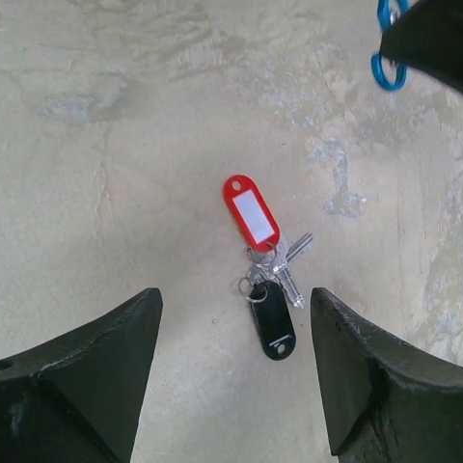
**Hauling the blue S-shaped clip over to the red key tag at (243, 198), which side of the blue S-shaped clip is the leading side, left or right?**
Left

**If we want the blue S-shaped clip and the red key tag at (243, 198) less likely to touch, which way should the blue S-shaped clip be nudged sideways in the picture, left or right?**
Right

**Turn the image a quarter turn anticlockwise: which of the blue S-shaped clip or the red key tag at (243, 198) is then nearer the left-hand edge?**
The blue S-shaped clip

